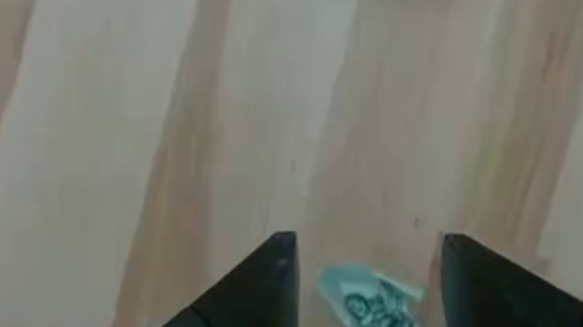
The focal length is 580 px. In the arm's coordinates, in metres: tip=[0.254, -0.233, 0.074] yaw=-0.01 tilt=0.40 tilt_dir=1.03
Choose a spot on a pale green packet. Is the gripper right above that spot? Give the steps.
Pale green packet: at (368, 297)
Where the gripper would land: (308, 220)
Gap right in the image ≈ 0.019 m
Gap up in the image ≈ -0.024 m
Image right, in the arm's axes = (cos(yaw), sin(yaw)) = (cos(-0.01), sin(-0.01)) = (1.000, -0.010)
Image up, in the arm's axes = (-sin(yaw), cos(yaw)) = (0.010, 1.000)
Move = gap right · image right + gap up · image up = 0.019 · (1.000, -0.010) + (-0.024) · (0.010, 1.000) = (0.019, -0.024) m
New position = tip + move = (0.254, -0.233) + (0.019, -0.024) = (0.273, -0.257) m
Length of the move = √(0.019² + (-0.024)²) = 0.031 m
Lined up (within 0.02 m)? 0.031 ≥ 0.02, so no
